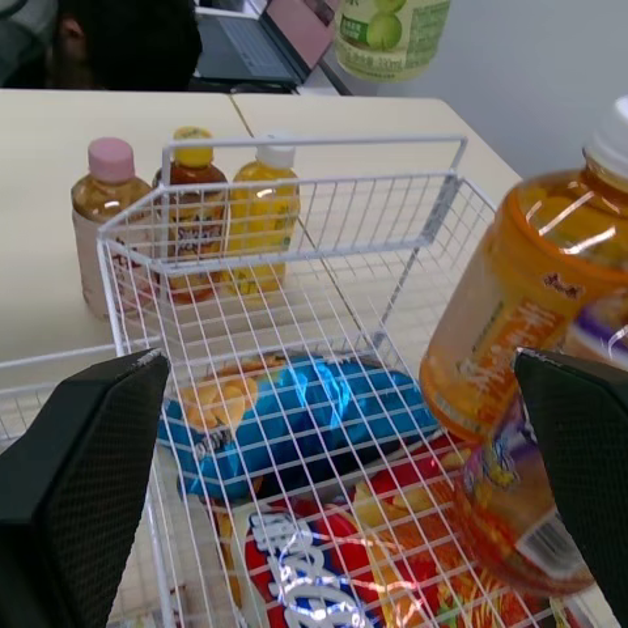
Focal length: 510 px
camera proximity the laptop near (275, 49) vs the yellow bottle near (575, 236): The yellow bottle
the pink cap near (110, 156) distance from lens: 14 in
